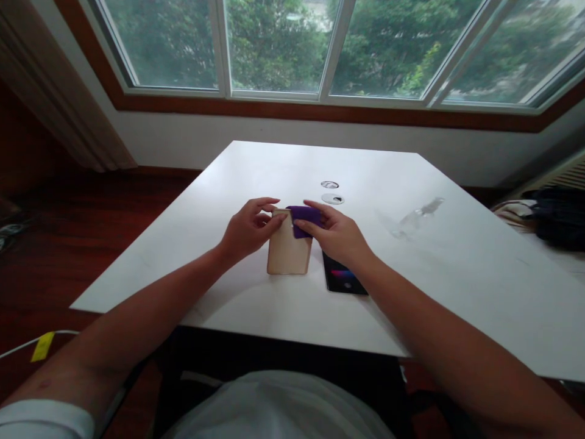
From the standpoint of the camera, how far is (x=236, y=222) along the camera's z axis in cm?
28.9

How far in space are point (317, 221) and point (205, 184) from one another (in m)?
0.449

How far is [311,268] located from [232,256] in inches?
6.58

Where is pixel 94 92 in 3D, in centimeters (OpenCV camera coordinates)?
(-145.4, -124.4, 119.3)

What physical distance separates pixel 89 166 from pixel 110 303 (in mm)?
2464

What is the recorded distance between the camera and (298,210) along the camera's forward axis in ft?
1.071

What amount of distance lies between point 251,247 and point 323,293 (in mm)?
171

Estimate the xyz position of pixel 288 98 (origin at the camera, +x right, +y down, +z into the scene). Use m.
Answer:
(-0.034, -1.164, 1.379)

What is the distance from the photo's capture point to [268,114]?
1.731 m

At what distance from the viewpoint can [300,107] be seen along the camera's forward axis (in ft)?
5.260

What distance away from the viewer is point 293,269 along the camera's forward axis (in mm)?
366

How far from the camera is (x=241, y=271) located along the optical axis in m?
0.318

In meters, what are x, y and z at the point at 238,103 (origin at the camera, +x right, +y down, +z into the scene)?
(-0.434, -1.227, 1.466)

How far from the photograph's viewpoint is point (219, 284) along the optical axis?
0.305 m

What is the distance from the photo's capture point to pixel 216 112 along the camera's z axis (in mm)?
1563

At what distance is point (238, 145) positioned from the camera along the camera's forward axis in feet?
2.947

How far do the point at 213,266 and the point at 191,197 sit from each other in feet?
1.192

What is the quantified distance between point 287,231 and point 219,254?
12.5 centimetres
